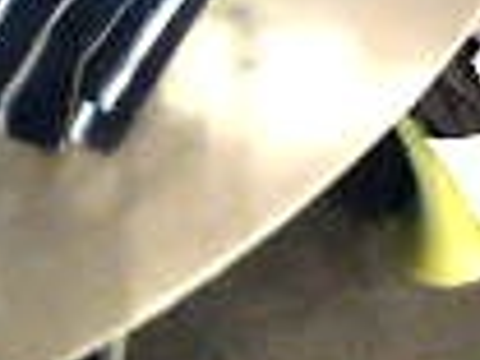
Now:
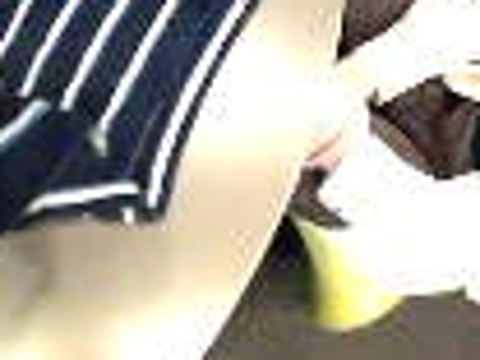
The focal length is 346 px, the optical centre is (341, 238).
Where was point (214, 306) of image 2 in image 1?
[421, 49]
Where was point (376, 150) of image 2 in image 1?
out of view
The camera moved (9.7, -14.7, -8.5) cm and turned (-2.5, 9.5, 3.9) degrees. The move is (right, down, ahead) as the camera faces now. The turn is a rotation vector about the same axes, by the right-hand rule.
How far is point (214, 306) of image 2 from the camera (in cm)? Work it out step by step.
In image 1: (421, 49)
Lens distortion: too large to triangulate
Depth by eye: about 23.6 cm
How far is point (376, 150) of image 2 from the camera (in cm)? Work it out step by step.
In image 1: out of view, so can't triangulate
Depth by eye: about 38.8 cm
